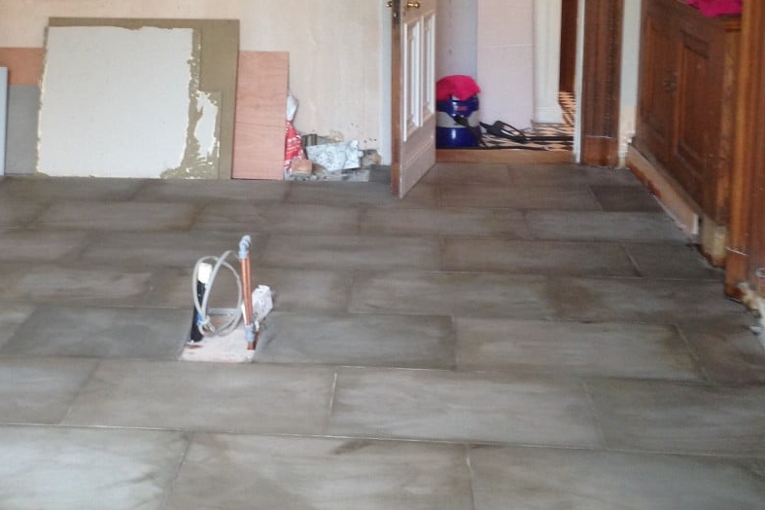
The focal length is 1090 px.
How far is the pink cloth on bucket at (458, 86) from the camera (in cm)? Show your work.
Endpoints: (435, 88), (479, 87)
True size ~ 28.8 cm
Size in pixels = sqrt((479 - 435)**2 + (88 - 87)**2) = 44 px
Distance from the camera = focal length * true size / size in pixels = 1090 * 28.8 / 44 = 713.5 cm
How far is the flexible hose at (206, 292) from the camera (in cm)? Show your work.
Endpoints: (216, 255), (216, 335)
True size ~ 28.8 cm
Size in pixels = 335 - 255 = 80 px
Distance from the camera = focal length * true size / size in pixels = 1090 * 28.8 / 80 = 392.4 cm
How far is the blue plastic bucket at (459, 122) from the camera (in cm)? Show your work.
Endpoints: (457, 99), (457, 149)
True size ~ 32.2 cm
Size in pixels = 149 - 99 = 50 px
Distance from the camera = focal length * true size / size in pixels = 1090 * 32.2 / 50 = 702.0 cm
